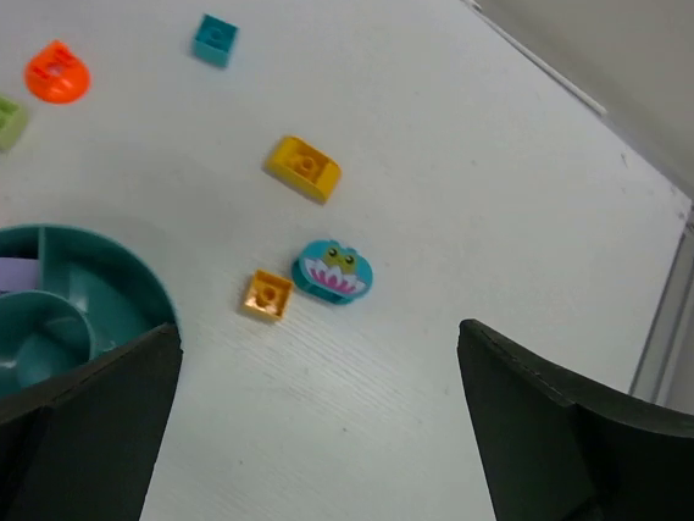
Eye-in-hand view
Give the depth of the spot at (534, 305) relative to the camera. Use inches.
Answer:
It's 19.0 inches away.
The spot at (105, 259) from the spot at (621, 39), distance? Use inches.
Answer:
Around 22.3 inches, point to point.
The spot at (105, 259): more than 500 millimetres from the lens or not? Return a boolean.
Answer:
False
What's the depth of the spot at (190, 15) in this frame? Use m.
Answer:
Somewhere near 0.438 metres.
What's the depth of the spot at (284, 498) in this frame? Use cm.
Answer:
The camera is 35.9 centimetres from the spot at (284, 498).
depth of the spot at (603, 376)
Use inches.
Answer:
Maybe 19.2 inches.
